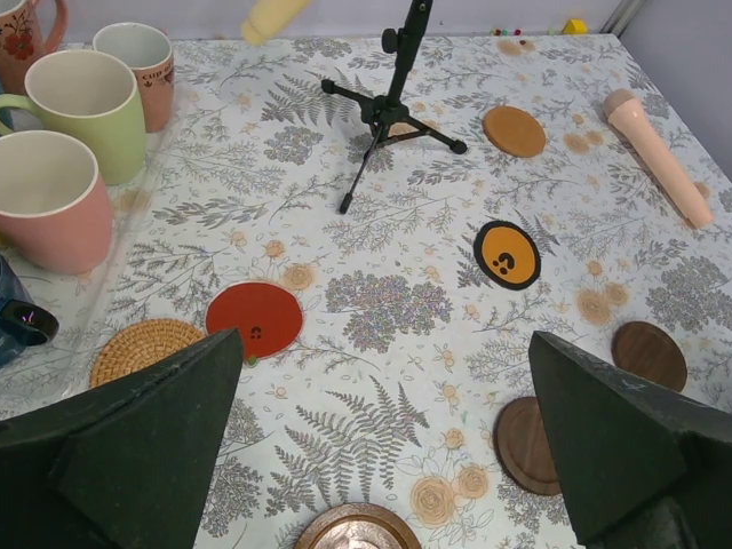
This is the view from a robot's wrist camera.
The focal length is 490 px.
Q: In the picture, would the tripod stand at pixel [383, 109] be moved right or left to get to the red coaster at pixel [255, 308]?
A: Left.
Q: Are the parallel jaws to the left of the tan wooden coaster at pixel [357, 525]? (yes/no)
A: No.
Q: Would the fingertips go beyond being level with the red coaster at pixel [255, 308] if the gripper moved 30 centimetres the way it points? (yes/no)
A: Yes.
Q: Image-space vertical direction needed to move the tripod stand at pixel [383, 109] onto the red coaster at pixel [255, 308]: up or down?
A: Down.
